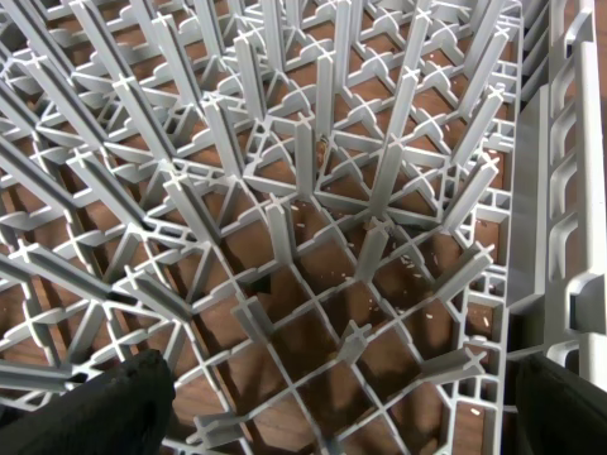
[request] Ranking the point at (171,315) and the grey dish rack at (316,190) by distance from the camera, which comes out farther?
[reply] That's the grey dish rack at (316,190).
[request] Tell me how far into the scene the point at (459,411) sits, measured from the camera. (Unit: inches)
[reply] I'd estimate 9.8 inches.
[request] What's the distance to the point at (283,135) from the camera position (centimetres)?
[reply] Maybe 32.9 centimetres.
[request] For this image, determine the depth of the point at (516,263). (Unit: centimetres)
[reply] Roughly 26.3 centimetres from the viewpoint.
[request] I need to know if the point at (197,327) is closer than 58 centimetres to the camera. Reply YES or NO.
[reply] YES
